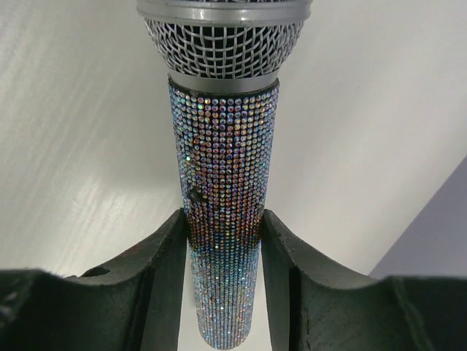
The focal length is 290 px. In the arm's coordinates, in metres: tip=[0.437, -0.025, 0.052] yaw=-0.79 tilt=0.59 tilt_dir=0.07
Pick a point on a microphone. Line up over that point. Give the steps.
Microphone: at (224, 50)
Where the gripper would land: (207, 191)
Offset right in the image ≈ -0.017 m (as if seen from straight overhead; perspective puts the point's pixel right of the landing spot)
Offset up in the image ≈ 0.079 m
Image right, in the arm's axes = (cos(yaw), sin(yaw)) = (cos(-0.79), sin(-0.79)) = (0.704, -0.710)
Image up, in the arm's axes = (-sin(yaw), cos(yaw)) = (0.710, 0.704)
Move = offset right × image right + offset up × image up = -0.017 × (0.704, -0.710) + 0.079 × (0.710, 0.704) = (0.044, 0.068) m
New position = tip + move = (0.437, -0.025) + (0.044, 0.068) = (0.481, 0.043) m
Distance to move = √(0.044² + 0.068²) = 0.081 m
Lined up before the move (within 0.02 m)? 0.081 ≥ 0.02, so no
